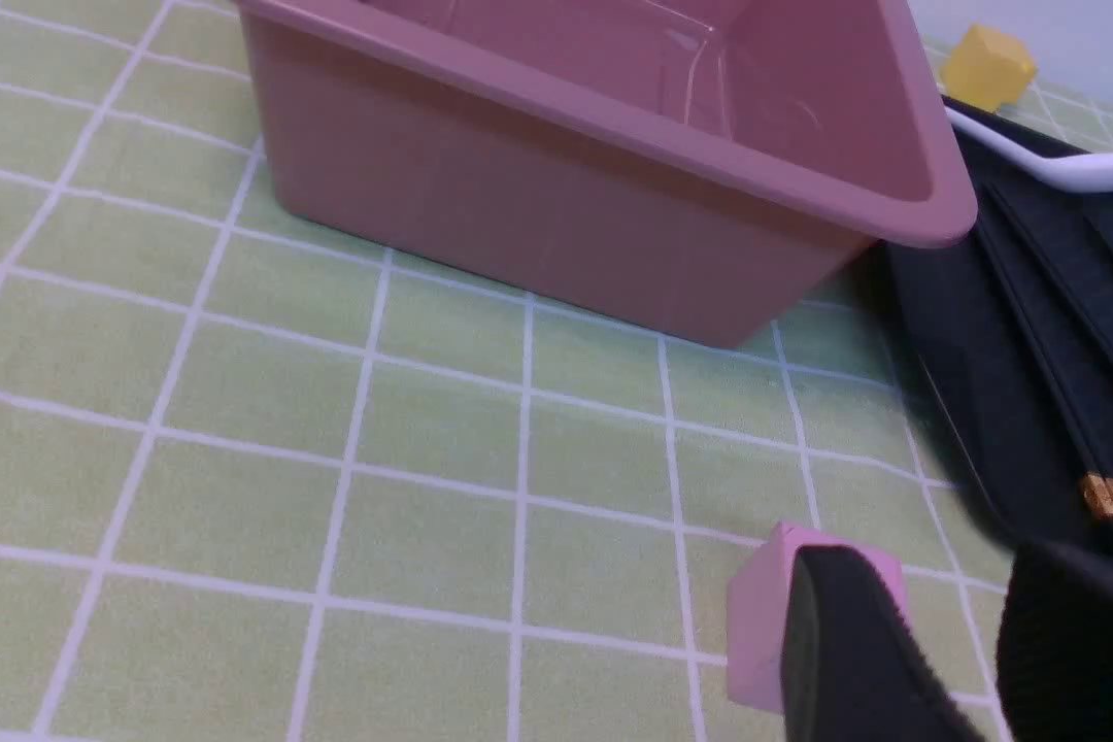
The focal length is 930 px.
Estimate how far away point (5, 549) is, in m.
0.208
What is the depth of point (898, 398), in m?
0.350
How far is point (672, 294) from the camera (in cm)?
30.6
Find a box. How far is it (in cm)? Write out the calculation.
Location: (581, 195)
Edges: (272, 173), (967, 173)
Apparent size = 967 - 272 = 695 px
Real size ≈ 21.1 cm
Distance = focal length × real size / apparent size = 930 × 21.1 / 695 = 28.2 cm
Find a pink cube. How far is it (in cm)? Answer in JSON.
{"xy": [757, 628], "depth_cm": 24.1}
